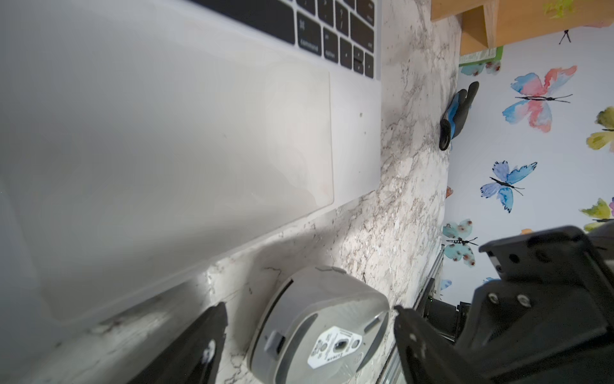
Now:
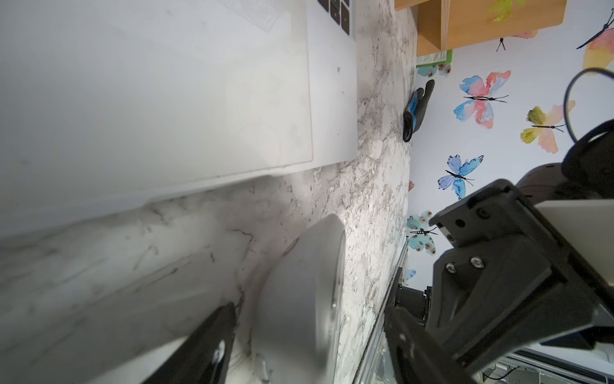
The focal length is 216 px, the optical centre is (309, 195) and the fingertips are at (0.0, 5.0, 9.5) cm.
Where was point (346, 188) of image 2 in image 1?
[369, 213]
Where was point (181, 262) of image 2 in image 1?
[229, 297]
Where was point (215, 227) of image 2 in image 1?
[253, 268]
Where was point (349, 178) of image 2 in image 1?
[373, 202]
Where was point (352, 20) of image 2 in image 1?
[377, 62]
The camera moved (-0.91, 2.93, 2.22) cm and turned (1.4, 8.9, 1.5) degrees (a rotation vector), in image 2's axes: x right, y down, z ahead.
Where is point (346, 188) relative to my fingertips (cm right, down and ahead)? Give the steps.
In image 1: (369, 213)
Lens distortion: small, but non-square pixels can throw off triangulation
Estimated depth ≈ 22.1 cm
Right of the camera = (x - centre x) * depth / focal length = (346 - 309) * 22.1 / 216 = 3.8 cm
Down from the camera = (y - centre y) * depth / focal length = (188 - 195) * 22.1 / 216 = -0.7 cm
Offset = (right, down, depth) - fingertips = (3.8, -0.7, 22.1) - (0.0, 5.0, 9.5) = (3.8, -5.7, 12.6) cm
If I closed now, would that point be between the fingertips? no
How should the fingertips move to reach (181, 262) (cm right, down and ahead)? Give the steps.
In image 1: (229, 297)
Lens distortion: small
With the camera's turn undone = (229, 297) rotated by (-1.4, -8.9, -1.5) degrees = (190, 314)
Disparity in y = 314 - 262 = 52 px
Pixels from centre = 314 - 195 = 119 px
Depth = (focal length * move down - pixels from centre * move ahead) / disparity = (216 * 2.93 - 119 * 2.22) / 52 = (632.88 - 264.18) / 52 = 368.7 / 52 = 7.1 cm
Right of the camera = (x - centre x) * depth / focal length = (181 - 309) * 7.1 / 216 = -4.2 cm
Down from the camera = (y - centre y) * depth / focal length = (262 - 195) * 7.1 / 216 = 2.2 cm
Offset = (right, down, depth) - fingertips = (-4.2, 2.2, 7.1) - (0.0, 5.0, 9.5) = (-4.2, -2.8, -2.4) cm
If I closed now, would that point be between the fingertips? no
